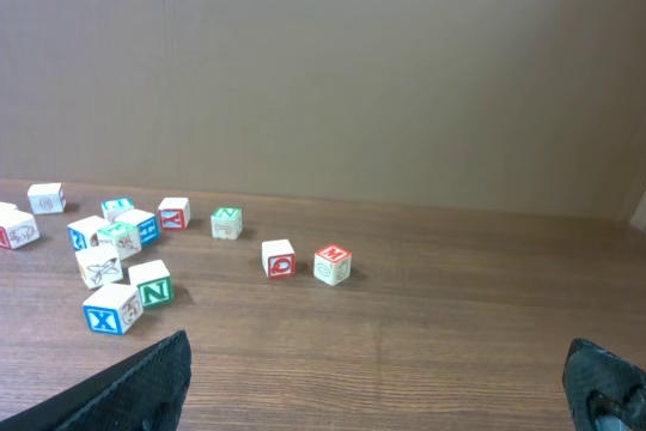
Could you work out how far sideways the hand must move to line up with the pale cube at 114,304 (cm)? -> left 22.1 centimeters
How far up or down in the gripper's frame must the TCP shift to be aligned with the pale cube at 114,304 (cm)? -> down 13.0 centimeters
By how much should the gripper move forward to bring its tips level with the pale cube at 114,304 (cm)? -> 18.7 centimeters
